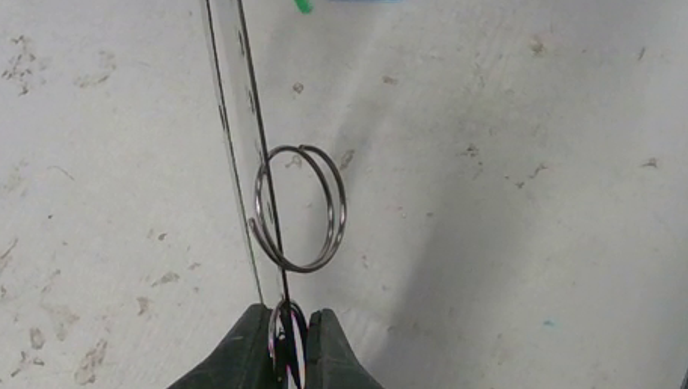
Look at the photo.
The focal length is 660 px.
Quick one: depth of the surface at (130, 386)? 27.8 cm.
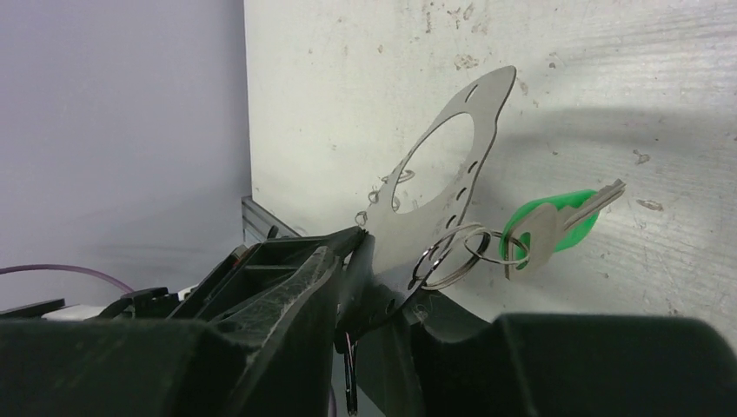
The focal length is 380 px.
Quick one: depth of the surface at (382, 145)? 35.7 cm.
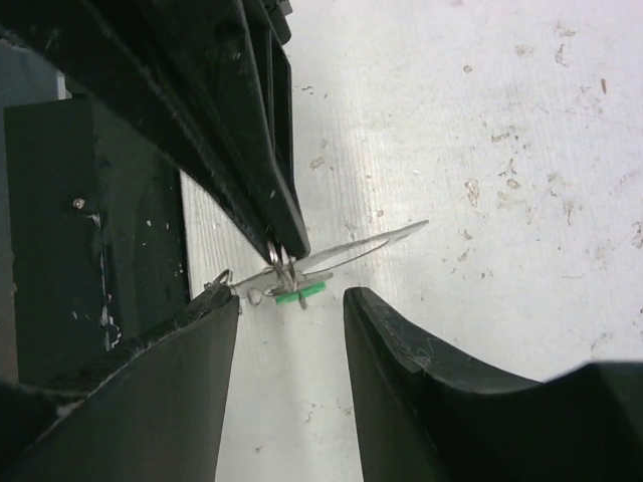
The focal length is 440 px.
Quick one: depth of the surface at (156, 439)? 6.7 cm.
